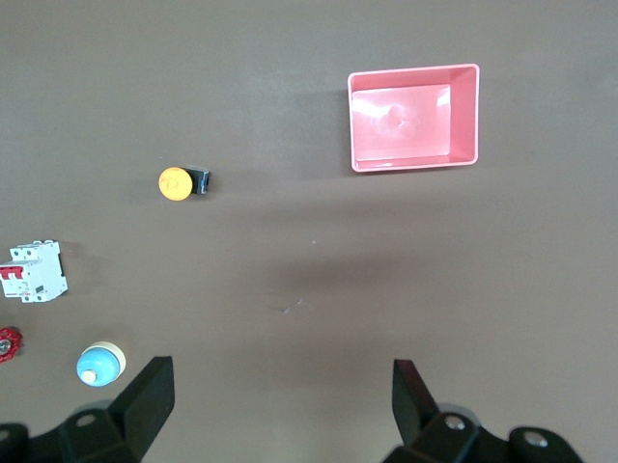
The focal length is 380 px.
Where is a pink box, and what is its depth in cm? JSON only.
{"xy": [412, 116], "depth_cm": 48.4}
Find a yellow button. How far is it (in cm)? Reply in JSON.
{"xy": [175, 180], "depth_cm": 43.3}
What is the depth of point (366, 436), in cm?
59.3
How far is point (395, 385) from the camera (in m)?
0.144
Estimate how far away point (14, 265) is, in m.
0.475
